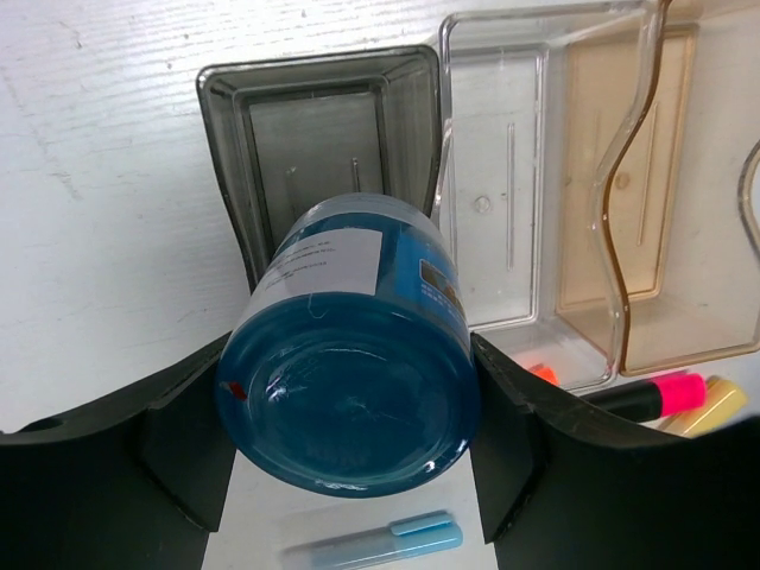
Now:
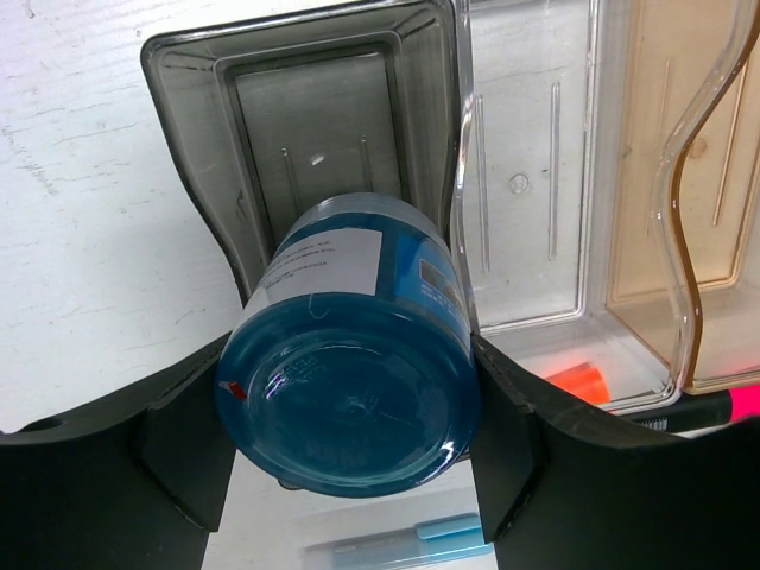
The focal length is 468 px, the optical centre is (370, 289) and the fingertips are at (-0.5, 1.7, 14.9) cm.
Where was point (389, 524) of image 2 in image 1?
[365, 524]
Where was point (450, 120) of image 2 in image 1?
[433, 144]
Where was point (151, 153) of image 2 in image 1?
[170, 167]
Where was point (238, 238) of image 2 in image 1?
[249, 237]
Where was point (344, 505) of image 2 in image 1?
[326, 505]
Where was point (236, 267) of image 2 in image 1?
[249, 261]
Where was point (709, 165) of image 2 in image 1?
[632, 196]
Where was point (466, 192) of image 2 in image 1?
[441, 208]
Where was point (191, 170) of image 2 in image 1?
[226, 174]
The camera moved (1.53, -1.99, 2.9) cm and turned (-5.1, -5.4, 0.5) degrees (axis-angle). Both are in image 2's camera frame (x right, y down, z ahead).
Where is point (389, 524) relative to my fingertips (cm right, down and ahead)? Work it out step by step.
In image 1: (365, 524)
Lens distortion: small
With the camera's turn undone = (365, 524) rotated by (5.1, 5.4, -0.5) degrees = (410, 474)
Shift in y = 474 − 524 = -50 px
Pixels from centre = 474 − 289 = 185 px
Depth = (focal length × move down − pixels from centre × move ahead) / shift = (468 × (-1.99) − 185 × 2.9) / (-50) = (-931.32 − 536.5) / (-50) = -1467.82 / (-50) = 29.4 cm
Right of the camera = (x − centre x) × depth / focal length = (389 − 370) × 29.4 / 468 = 1.2 cm
Down from the camera = (y − centre y) × depth / focal length = (524 − 289) × 29.4 / 468 = 14.8 cm
From the fingertips = (right, down, depth) − fingertips = (1.2, 14.8, 29.4) − (-0.5, 1.7, 14.9) = (1.7, 13.1, 14.5) cm
Between the fingers? no
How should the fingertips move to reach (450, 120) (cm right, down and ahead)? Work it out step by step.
In image 1: (433, 144)
Lens distortion: small
With the camera's turn undone = (433, 144) rotated by (5.1, 5.4, -0.5) degrees = (480, 93)
Shift in x = 480 − 450 = 30 px
Pixels from centre = 480 − 370 = 110 px
Depth = (focal length × move right − pixels from centre × move ahead) / shift = (468 × 1.53 − 110 × 2.9) / 30 = (716.04 − 319) / 30 = 397.04 / 30 = 13.2 cm
Right of the camera = (x − centre x) × depth / focal length = (450 − 370) × 13.2 / 468 = 2.3 cm
Down from the camera = (y − centre y) × depth / focal length = (120 − 289) × 13.2 / 468 = -4.8 cm
From the fingertips = (right, down, depth) − fingertips = (2.3, -4.8, 13.2) − (-0.5, 1.7, 14.9) = (2.8, -6.5, -1.7) cm
Between the fingers? no
